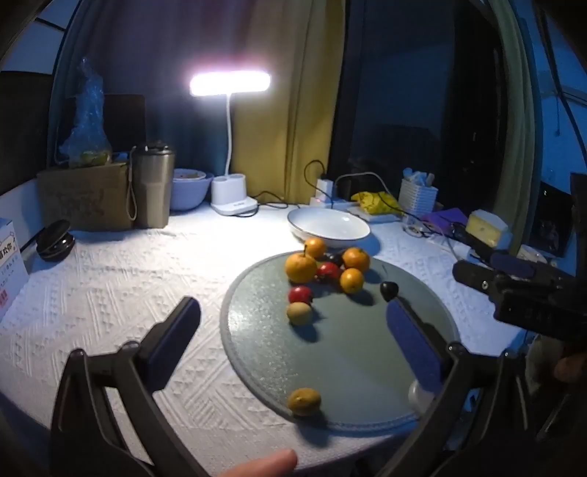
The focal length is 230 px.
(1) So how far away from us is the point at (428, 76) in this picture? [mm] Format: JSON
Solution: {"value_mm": 642}
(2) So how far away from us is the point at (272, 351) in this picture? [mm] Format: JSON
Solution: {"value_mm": 197}
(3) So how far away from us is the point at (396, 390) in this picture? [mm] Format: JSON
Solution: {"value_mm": 159}
